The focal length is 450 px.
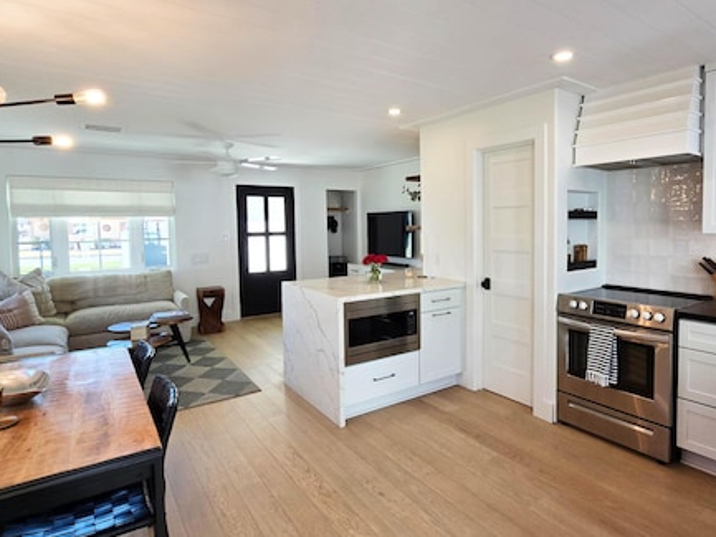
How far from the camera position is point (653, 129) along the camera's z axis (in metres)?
2.61

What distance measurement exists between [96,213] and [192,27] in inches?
182

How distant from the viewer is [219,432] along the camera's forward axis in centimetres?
338

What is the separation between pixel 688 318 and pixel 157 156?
6350mm

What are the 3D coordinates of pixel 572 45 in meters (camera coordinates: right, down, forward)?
(1.16, -1.20, 2.25)

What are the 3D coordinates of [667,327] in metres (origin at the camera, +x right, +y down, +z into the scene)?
(1.82, 0.35, 2.46)

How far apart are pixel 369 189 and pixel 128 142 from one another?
11.8ft

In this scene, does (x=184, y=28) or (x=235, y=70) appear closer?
(x=184, y=28)

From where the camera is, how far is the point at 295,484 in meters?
2.66

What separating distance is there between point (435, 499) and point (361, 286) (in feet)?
5.71

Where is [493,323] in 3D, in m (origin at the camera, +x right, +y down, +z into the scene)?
(1.14, 0.45, 3.66)

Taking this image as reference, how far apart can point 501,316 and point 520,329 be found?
20cm

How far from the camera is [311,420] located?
136 inches

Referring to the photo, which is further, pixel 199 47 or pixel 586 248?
pixel 586 248

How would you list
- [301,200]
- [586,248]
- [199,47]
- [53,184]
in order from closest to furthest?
[199,47] < [586,248] < [53,184] < [301,200]

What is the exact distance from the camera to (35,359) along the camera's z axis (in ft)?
8.79

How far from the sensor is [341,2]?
6.30 ft

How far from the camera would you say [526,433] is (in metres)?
3.01

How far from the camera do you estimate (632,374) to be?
267 cm

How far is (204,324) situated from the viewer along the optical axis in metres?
6.49

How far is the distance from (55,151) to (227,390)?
3.93 meters

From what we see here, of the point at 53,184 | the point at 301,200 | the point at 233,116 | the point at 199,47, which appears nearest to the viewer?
the point at 199,47

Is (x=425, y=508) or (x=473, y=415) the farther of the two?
(x=473, y=415)
